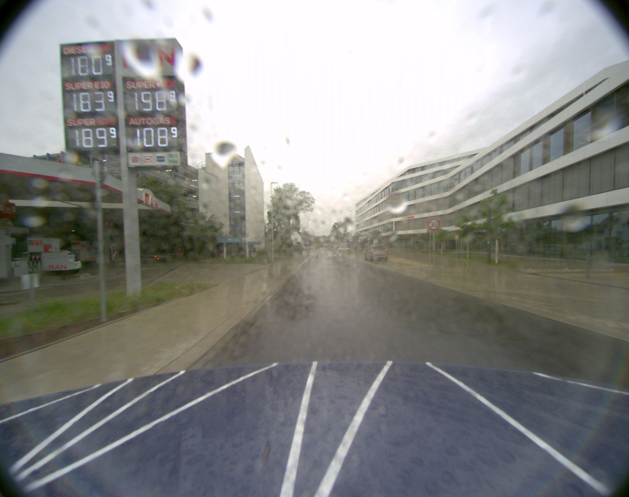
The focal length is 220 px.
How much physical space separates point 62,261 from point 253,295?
1193 centimetres

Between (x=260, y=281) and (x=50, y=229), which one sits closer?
(x=260, y=281)

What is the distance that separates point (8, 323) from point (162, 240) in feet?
70.9

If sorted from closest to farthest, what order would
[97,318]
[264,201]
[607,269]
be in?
[97,318], [607,269], [264,201]

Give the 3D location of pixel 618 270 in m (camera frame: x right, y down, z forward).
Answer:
(15.68, 1.01, 11.43)

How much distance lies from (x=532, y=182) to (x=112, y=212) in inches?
1648

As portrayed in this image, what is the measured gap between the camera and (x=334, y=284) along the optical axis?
10.1 metres

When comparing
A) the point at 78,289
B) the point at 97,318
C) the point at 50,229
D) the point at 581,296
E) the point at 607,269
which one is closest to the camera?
the point at 97,318

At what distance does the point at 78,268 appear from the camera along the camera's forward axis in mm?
13899

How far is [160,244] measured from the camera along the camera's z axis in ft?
78.6

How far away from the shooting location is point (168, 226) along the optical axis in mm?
24436

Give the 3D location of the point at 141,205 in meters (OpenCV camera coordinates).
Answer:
(-13.87, -3.57, 17.55)

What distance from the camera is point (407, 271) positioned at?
561 inches

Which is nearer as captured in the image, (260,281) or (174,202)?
(260,281)

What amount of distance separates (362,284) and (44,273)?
16365 millimetres

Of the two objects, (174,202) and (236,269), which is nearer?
(236,269)

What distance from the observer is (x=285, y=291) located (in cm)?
855

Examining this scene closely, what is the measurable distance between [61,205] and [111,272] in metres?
6.58

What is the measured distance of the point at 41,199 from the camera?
12.9 meters

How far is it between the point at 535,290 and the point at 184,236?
30193mm

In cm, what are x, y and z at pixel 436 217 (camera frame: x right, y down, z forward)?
(3093, -854, 5650)

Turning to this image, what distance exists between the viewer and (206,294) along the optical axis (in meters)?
7.86

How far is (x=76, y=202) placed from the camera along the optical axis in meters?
14.0
